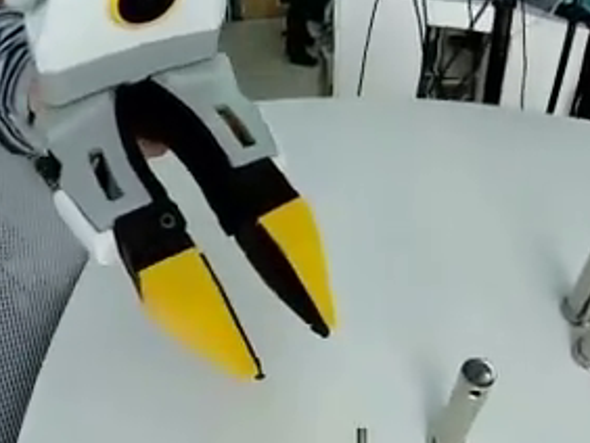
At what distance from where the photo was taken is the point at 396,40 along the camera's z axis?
1884 millimetres

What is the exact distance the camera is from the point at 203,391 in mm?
215

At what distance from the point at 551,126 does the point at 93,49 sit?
1.767ft

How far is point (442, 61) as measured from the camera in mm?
2442

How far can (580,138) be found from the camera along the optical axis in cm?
47.8

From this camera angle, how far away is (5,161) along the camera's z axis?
0.28 m

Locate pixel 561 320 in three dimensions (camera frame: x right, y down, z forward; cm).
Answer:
(16.8, 5.5, 23.8)

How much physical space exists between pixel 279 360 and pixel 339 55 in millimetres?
1985

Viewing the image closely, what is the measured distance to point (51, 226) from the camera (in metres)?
0.31

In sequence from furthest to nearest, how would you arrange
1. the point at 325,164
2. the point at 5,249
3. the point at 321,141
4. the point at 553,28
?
1. the point at 553,28
2. the point at 321,141
3. the point at 325,164
4. the point at 5,249

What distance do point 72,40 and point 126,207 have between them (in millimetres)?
66

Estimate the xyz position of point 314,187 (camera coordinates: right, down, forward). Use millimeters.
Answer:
(16, -29, 371)

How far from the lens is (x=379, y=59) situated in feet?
6.42

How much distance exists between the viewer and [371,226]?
1.056ft

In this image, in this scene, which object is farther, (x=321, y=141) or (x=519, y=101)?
(x=519, y=101)

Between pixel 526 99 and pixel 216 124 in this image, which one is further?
pixel 526 99

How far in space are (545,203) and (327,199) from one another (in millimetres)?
191

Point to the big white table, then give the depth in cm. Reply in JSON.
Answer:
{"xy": [480, 201], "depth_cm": 34.8}
